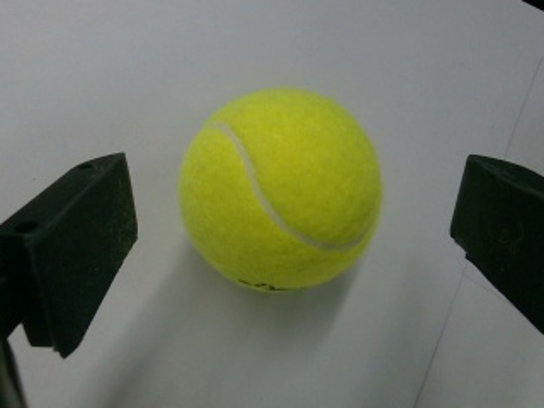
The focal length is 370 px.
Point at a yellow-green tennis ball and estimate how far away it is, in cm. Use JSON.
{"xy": [281, 172], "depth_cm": 9.3}
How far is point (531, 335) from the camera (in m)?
0.15
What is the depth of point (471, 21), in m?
0.25
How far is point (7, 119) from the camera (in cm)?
15.7
